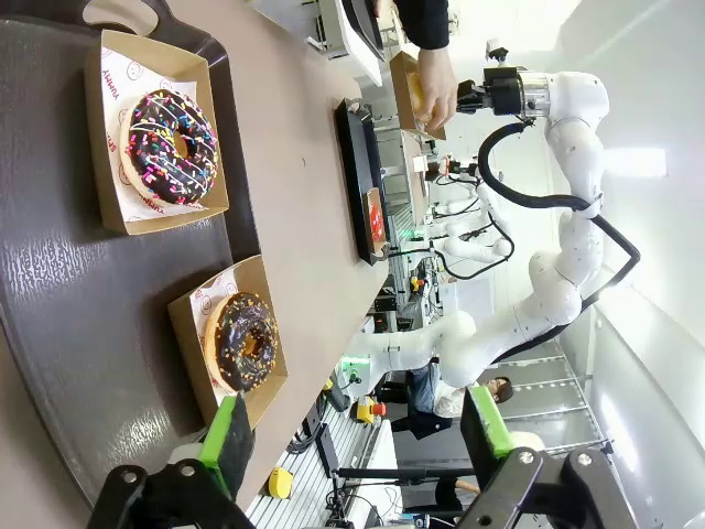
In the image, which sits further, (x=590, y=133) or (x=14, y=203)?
(x=590, y=133)

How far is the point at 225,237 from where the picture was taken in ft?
1.29

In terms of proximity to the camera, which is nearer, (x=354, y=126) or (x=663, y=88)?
(x=354, y=126)

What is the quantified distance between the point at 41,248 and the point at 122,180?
81mm

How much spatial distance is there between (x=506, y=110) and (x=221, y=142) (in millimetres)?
503

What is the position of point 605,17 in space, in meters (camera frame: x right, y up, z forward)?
(2.030, 2.028, 2.271)

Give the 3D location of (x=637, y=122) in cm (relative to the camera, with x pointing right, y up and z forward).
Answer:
(211.1, 108.8, 228.3)

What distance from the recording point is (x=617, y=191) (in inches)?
110.16

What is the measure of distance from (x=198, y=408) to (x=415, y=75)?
0.56 m

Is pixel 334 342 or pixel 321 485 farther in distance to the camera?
pixel 321 485

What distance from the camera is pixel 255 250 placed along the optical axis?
0.41 metres

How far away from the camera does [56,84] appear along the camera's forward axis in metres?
0.19

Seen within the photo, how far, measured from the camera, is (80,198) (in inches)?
8.74

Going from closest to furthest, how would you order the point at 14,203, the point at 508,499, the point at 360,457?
the point at 508,499 < the point at 14,203 < the point at 360,457

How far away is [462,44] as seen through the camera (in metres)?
3.77

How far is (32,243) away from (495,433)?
0.25 metres

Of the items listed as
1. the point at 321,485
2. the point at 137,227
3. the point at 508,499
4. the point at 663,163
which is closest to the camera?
the point at 508,499

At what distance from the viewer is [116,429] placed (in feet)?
0.75

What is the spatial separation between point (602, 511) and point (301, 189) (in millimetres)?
585

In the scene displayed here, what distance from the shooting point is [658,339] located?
2300 mm

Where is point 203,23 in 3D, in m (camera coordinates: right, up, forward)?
(-0.165, 0.273, 0.363)

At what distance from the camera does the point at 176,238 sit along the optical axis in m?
0.32

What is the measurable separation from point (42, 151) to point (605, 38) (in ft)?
11.95
